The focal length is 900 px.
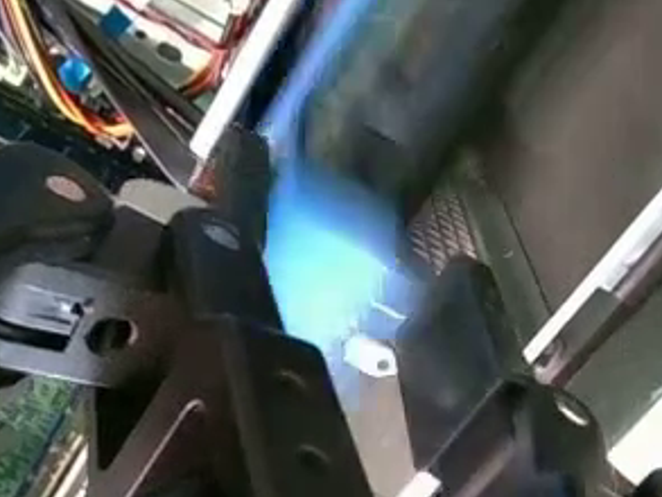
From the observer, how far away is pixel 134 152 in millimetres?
310

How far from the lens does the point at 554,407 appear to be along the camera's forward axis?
0.404 feet

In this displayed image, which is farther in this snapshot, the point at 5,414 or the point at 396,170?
the point at 5,414

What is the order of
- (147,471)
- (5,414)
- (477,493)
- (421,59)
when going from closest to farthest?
(147,471), (477,493), (421,59), (5,414)

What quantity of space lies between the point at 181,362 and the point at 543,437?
0.162 feet

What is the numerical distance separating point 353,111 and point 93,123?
0.445 ft

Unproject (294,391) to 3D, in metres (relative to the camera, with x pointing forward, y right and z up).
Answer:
(0.087, -0.004, -0.014)

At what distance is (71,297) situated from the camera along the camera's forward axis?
10.5 centimetres

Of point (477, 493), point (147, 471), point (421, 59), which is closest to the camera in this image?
point (147, 471)

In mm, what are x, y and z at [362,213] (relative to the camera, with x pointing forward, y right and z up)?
(180, 6, 7)

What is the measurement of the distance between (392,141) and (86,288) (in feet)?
0.288

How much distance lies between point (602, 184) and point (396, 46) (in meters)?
0.090

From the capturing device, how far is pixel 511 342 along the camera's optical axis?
0.464 feet

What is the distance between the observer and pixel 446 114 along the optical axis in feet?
0.578

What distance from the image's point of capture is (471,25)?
0.552ft

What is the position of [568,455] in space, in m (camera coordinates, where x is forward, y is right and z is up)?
(0.114, 0.030, -0.026)

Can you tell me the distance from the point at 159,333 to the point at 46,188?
0.022 m

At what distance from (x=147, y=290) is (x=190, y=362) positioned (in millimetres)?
17

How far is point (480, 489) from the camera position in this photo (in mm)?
122

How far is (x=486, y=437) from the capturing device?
12.4 cm

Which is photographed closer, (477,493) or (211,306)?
(211,306)

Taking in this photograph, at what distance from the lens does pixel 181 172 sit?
9.94 inches
